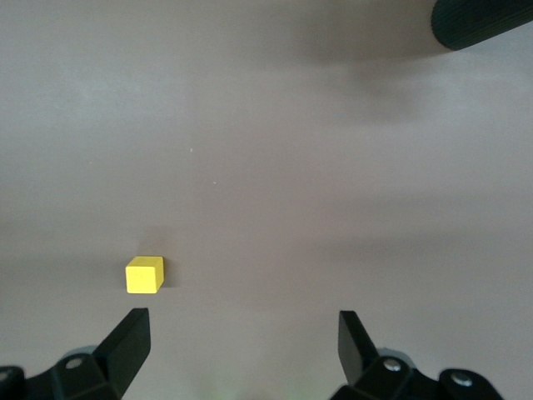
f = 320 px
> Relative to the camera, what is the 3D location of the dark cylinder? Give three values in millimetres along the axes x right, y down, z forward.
(269, -249, 445)
